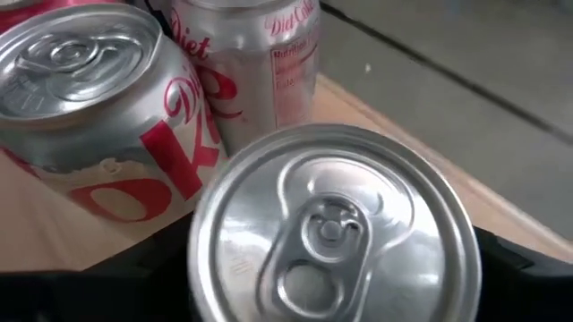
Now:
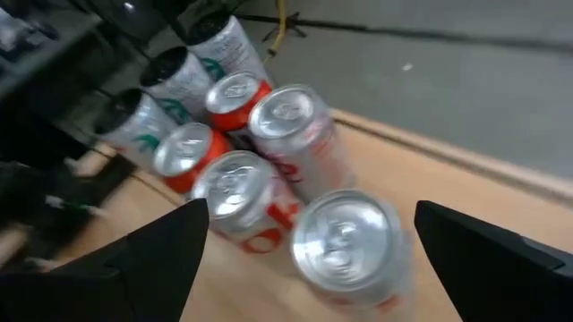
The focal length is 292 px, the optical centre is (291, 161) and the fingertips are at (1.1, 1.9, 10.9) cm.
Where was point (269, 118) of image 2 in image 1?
out of view
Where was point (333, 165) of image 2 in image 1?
[292, 113]
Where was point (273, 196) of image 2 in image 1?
[168, 112]
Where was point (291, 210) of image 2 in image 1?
[201, 158]
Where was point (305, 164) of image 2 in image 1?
[255, 86]
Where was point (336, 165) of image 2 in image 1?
[295, 115]
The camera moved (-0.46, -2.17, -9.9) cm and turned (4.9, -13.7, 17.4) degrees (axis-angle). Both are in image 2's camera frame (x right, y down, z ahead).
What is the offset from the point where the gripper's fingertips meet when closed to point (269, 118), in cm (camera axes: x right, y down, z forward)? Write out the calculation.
Match in image 1: out of view, so can't triangulate
Depth: about 22.6 cm
Right of the camera = (x - centre x) * depth / focal length = (269 - 291) * 22.6 / 292 = -1.7 cm
Down from the camera = (y - centre y) * depth / focal length = (118 - 161) * 22.6 / 292 = -3.3 cm
Offset = (right, down, depth) - fingertips = (-1.7, -3.3, 22.6) - (1.1, 1.9, 10.9) = (-2.8, -5.2, 11.7) cm
Between the fingers? no
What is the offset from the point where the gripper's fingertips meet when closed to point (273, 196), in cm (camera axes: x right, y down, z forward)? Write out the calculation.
Match in image 1: (168, 112)
Lens distortion: small
With the camera's turn undone = (168, 112) rotated by (-4.9, 13.7, -17.4) degrees = (239, 166)
Parallax in x = 239 - 273 = -34 px
Pixels from centre = 239 - 291 = -52 px
Depth = (focal length * move right - pixels from centre * move ahead) / parallax = (292 * (-0.46) - (-52) * (-9.9)) / (-34) = (-134.32 - 514.8) / (-34) = -649.12 / (-34) = 19.1 cm
Right of the camera = (x - centre x) * depth / focal length = (273 - 291) * 19.1 / 292 = -1.2 cm
Down from the camera = (y - centre y) * depth / focal length = (196 - 161) * 19.1 / 292 = 2.3 cm
Offset = (right, down, depth) - fingertips = (-1.2, 2.3, 19.1) - (1.1, 1.9, 10.9) = (-2.3, 0.4, 8.2) cm
Between the fingers? no
